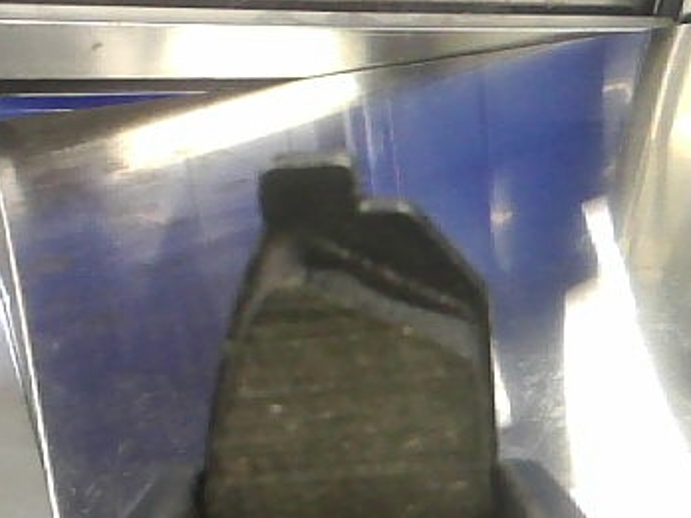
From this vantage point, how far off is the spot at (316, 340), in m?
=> 0.102 metres.
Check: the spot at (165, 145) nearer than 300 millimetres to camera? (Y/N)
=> N.
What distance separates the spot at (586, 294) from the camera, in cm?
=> 52.8 centimetres.
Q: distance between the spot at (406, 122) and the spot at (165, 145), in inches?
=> 6.5 inches.
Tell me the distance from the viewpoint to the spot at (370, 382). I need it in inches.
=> 4.1 inches.
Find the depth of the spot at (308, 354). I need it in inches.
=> 4.0 inches.
